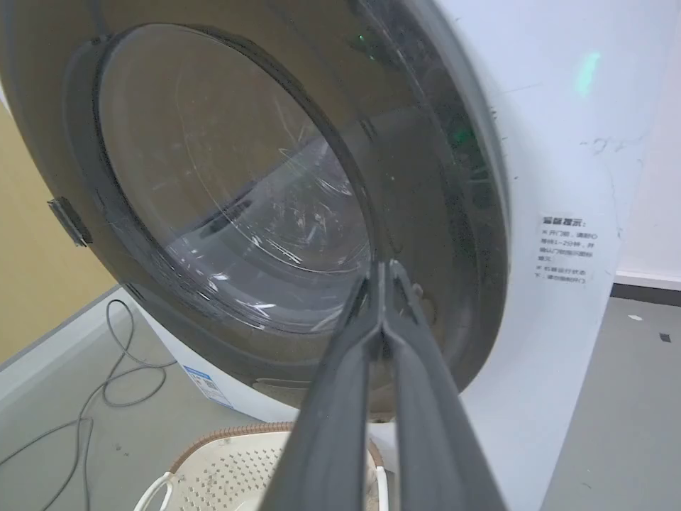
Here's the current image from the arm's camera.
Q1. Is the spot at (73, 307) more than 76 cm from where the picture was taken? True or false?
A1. true

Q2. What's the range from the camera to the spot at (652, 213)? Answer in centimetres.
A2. Somewhere near 59.9 cm.

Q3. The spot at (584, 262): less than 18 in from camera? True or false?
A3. true

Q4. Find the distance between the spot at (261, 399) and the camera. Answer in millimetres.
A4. Depth: 587 mm.

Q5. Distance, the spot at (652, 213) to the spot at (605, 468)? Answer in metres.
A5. Somewhere around 0.470 m.

